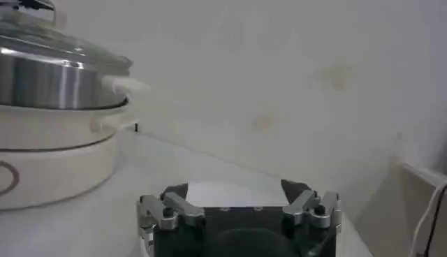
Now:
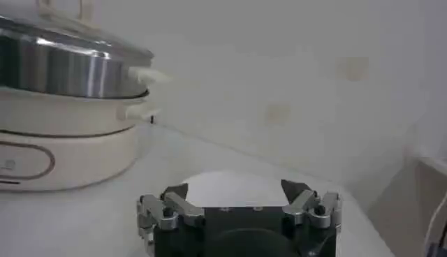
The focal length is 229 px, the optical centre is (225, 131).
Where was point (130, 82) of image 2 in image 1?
[105, 92]
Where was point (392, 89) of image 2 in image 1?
[376, 97]
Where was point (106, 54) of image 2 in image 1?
[79, 63]
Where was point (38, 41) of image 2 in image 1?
[3, 51]
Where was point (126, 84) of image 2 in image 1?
[102, 94]
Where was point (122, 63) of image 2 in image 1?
[96, 72]
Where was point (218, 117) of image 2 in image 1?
[204, 126]
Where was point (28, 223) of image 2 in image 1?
out of view
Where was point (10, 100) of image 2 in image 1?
out of view
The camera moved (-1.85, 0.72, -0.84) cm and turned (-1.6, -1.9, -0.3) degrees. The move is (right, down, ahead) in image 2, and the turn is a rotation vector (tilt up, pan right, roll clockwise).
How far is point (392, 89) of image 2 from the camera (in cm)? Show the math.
Same point in image 1: (376, 97)
Lens distortion: small
Corrected for the turn = (376, 97) rotated by (1.6, 1.9, 0.3) degrees = (388, 90)
Shift in x = 388 − 392 = -4 px, too small to triangulate
Estimated depth ≈ 58.1 cm
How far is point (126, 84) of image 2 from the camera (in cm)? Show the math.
Same point in image 1: (102, 94)
Lens distortion: small
Corrected for the turn = (102, 94) rotated by (1.6, 1.9, 0.3) degrees = (111, 87)
Shift in x = 111 − 126 = -15 px
Pixels from centre = 111 − 225 = -114 px
Depth = (focal length × move right − pixels from centre × move ahead) ÷ shift = (229 × (-1.85) − (-114) × (-0.84)) ÷ (-15) = (-423.65 − 95.76) ÷ (-15) = -519.41 ÷ (-15) = 34.6 cm
